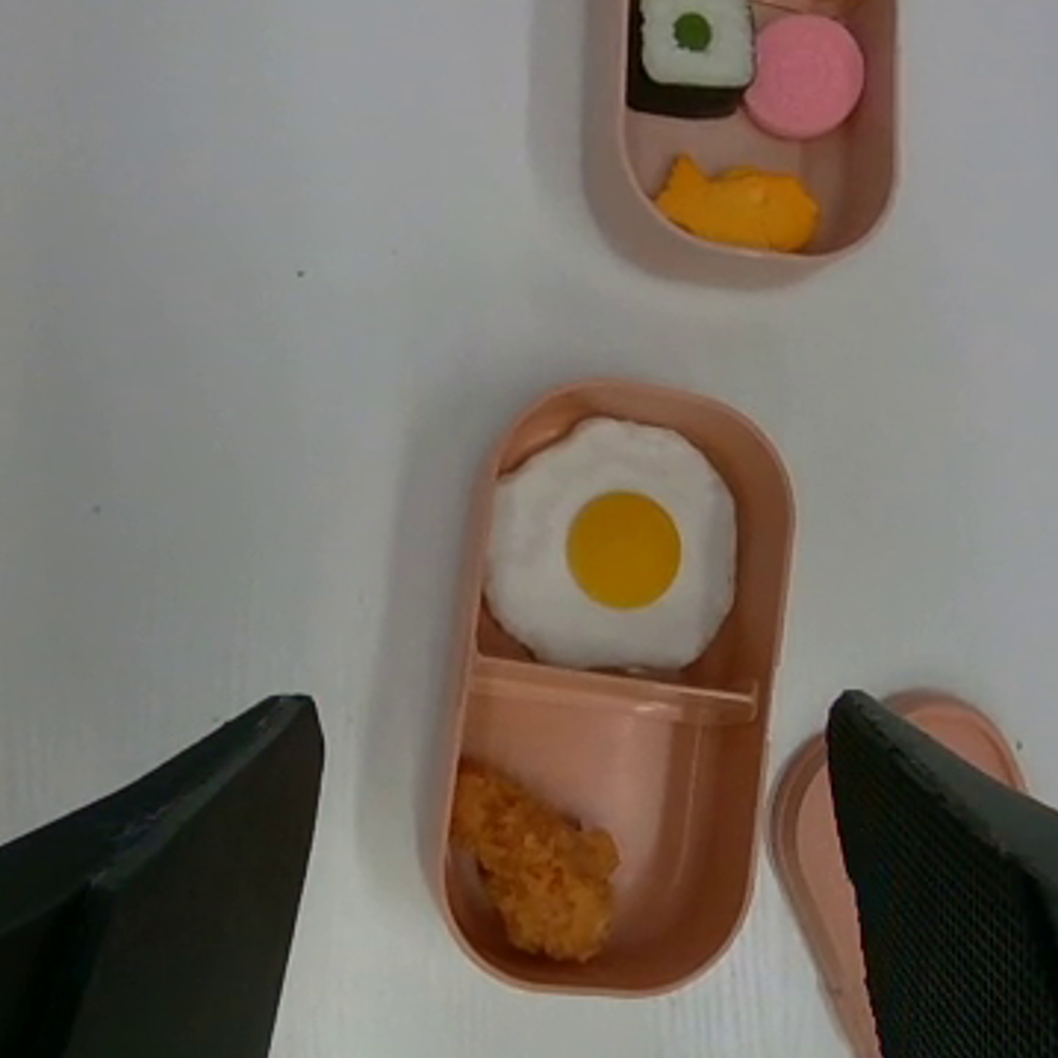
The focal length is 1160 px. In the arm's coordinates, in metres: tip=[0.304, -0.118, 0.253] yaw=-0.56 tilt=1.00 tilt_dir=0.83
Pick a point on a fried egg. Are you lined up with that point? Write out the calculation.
Fried egg: at (617, 526)
Spot straight below the gripper: (372, 707)
Gap right in the image ≈ 0.078 m
Gap up in the image ≈ 0.060 m
Image right, in the arm's axes = (cos(yaw), sin(yaw)) = (cos(-0.56), sin(-0.56)) = (0.847, -0.531)
Image up, in the arm's axes = (-sin(yaw), cos(yaw)) = (0.531, 0.847)
Move = gap right × image right + gap up × image up = 0.078 × (0.847, -0.531) + 0.060 × (0.531, 0.847) = (0.098, 0.009) m
New position = tip + move = (0.304, -0.118) + (0.098, 0.009) = (0.402, -0.109) m
Distance to move = √(0.098² + 0.009²) = 0.098 m
Lined up (within 0.02 m)? 0.098 ≥ 0.02, so no
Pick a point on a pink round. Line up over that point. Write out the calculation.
Pink round: at (808, 86)
Spot straight below the gripper: (372, 707)
Gap right in the image ≈ 0.145 m
Gap up in the image ≈ 0.217 m
Image right, in the arm's axes = (cos(yaw), sin(yaw)) = (cos(-0.56), sin(-0.56)) = (0.847, -0.531)
Image up, in the arm's axes = (-sin(yaw), cos(yaw)) = (0.531, 0.847)
Move = gap right × image right + gap up × image up = 0.145 × (0.847, -0.531) + 0.217 × (0.531, 0.847) = (0.238, 0.107) m
New position = tip + move = (0.304, -0.118) + (0.238, 0.107) = (0.542, -0.011) m
Distance to move = √(0.238² + 0.107²) = 0.261 m
Lined up to begin with (within 0.02 m)? 0.261 ≥ 0.02, so no
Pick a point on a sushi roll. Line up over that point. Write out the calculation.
Sushi roll: at (691, 39)
Spot straight below the gripper: (372, 707)
Gap right in the image ≈ 0.099 m
Gap up in the image ≈ 0.225 m
Image right, in the arm's axes = (cos(yaw), sin(yaw)) = (cos(-0.56), sin(-0.56)) = (0.847, -0.531)
Image up, in the arm's axes = (-sin(yaw), cos(yaw)) = (0.531, 0.847)
Move = gap right × image right + gap up × image up = 0.099 × (0.847, -0.531) + 0.225 × (0.531, 0.847) = (0.203, 0.138) m
New position = tip + move = (0.304, -0.118) + (0.203, 0.138) = (0.507, 0.020) m
Distance to move = √(0.203² + 0.138²) = 0.245 m
Lined up to begin with (within 0.02 m)? 0.245 ≥ 0.02, so no
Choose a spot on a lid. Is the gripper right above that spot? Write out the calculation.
Lid: at (808, 850)
Spot straight below the gripper: (372, 707)
Gap right in the image ≈ 0.153 m
Gap up in the image ≈ -0.050 m
Image right, in the arm's axes = (cos(yaw), sin(yaw)) = (cos(-0.56), sin(-0.56)) = (0.847, -0.531)
Image up, in the arm's axes = (-sin(yaw), cos(yaw)) = (0.531, 0.847)
Move = gap right × image right + gap up × image up = 0.153 × (0.847, -0.531) + (-0.050) × (0.531, 0.847) = (0.103, -0.124) m
New position = tip + move = (0.304, -0.118) + (0.103, -0.124) = (0.407, -0.242) m
Distance to move = √(0.103² + (-0.124)²) = 0.161 m
Lined up (within 0.02 m)? 0.161 ≥ 0.02, so no
